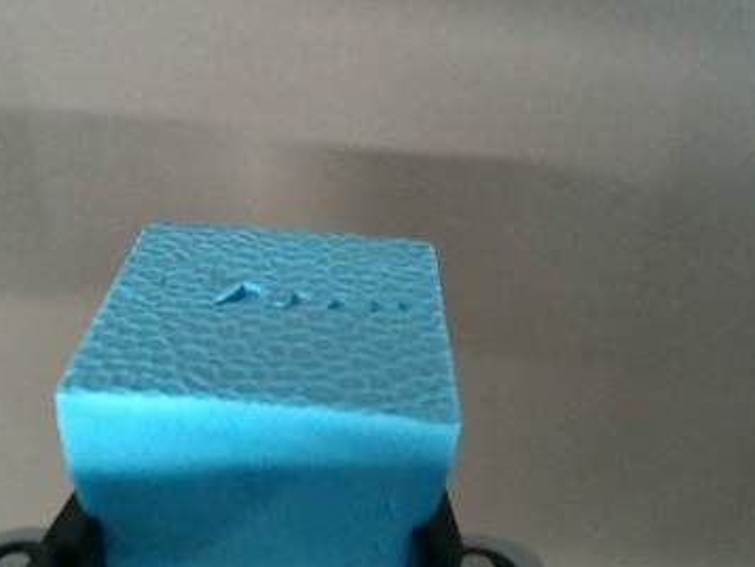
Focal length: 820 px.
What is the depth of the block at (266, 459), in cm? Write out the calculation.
True size ≈ 5.8 cm
Edge pixels: (64, 443), (447, 475)
Size in pixels = sqrt((447 - 64)^2 + (475 - 443)^2) = 384 px
Depth = focal length * true size / size in pixels = 820 * 5.8 / 384 = 12.4 cm
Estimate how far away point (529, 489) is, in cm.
31.9
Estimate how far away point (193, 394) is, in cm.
11.9
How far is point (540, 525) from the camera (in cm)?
32.7
